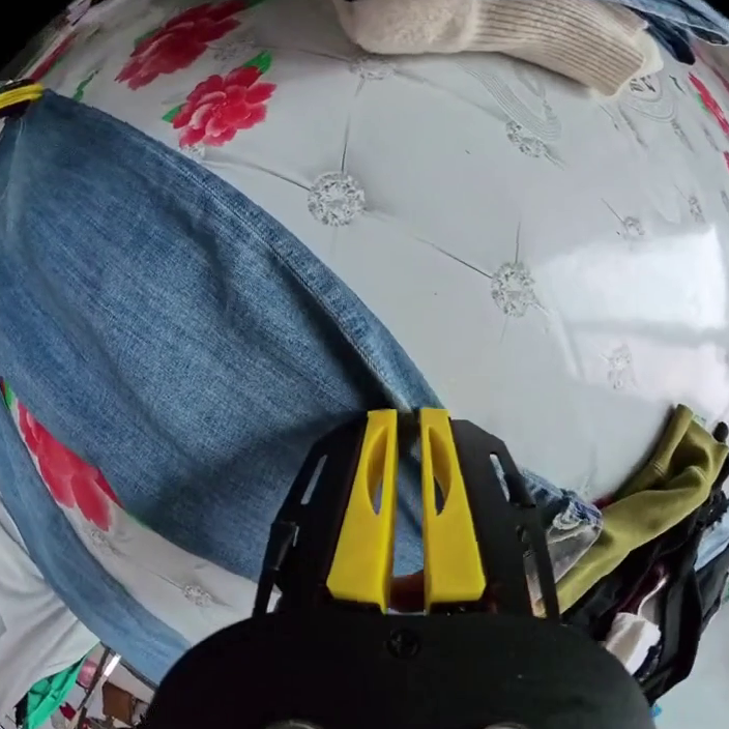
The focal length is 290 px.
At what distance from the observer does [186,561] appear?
0.131 meters

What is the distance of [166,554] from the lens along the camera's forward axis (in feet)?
0.426

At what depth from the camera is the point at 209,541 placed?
0.129 m

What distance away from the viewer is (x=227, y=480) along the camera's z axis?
0.127 m

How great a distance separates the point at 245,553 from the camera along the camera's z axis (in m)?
0.132

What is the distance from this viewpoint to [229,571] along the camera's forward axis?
5.24 inches

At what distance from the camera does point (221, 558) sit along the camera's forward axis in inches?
5.16

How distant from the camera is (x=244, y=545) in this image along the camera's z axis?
0.131 meters
